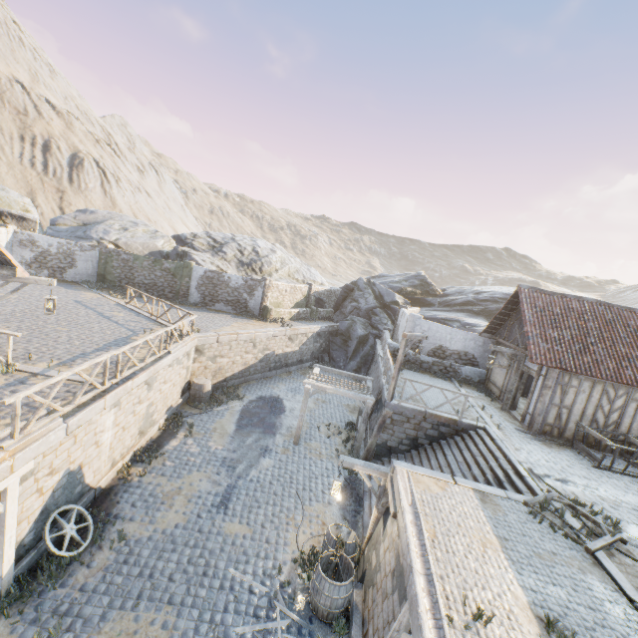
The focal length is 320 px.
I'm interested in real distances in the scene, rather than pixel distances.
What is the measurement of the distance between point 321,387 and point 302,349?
11.2 meters

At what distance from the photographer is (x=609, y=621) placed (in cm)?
557

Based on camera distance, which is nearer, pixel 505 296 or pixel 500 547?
pixel 500 547

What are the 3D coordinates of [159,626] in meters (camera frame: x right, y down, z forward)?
(-3.45, 6.62, 6.87)

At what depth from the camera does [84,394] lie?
359 inches

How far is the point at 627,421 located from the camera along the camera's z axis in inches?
500

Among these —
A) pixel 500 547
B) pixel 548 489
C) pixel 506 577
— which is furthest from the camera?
pixel 548 489

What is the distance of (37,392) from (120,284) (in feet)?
59.1

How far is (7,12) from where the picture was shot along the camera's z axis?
209ft

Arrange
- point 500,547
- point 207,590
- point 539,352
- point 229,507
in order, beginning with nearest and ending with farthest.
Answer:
1. point 500,547
2. point 207,590
3. point 229,507
4. point 539,352

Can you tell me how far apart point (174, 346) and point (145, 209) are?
50.5m

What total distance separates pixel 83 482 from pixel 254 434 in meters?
6.96

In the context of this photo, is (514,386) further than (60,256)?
No

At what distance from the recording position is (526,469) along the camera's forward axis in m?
10.1

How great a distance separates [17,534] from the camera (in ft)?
22.9

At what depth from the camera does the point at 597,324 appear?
1409 cm

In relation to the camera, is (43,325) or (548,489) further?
(43,325)

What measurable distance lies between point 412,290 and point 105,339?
2904 cm

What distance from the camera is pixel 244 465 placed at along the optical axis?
12.6m

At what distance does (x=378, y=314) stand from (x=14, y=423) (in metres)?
25.1

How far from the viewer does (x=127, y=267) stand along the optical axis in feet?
79.5

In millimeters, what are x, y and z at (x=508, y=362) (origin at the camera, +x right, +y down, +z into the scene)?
(9013, 2058, 15141)

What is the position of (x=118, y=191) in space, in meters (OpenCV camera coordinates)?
(-31.45, -19.90, 49.94)
